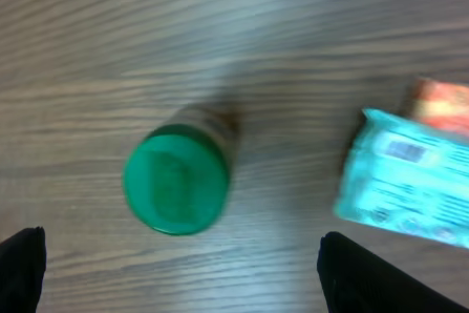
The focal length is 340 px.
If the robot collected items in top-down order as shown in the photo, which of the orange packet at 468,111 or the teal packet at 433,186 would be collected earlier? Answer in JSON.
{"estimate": "the orange packet"}

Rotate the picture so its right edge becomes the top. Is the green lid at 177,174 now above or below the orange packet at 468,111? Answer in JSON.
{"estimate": "below"}

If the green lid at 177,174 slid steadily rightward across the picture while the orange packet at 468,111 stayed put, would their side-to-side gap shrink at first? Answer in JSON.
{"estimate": "yes"}

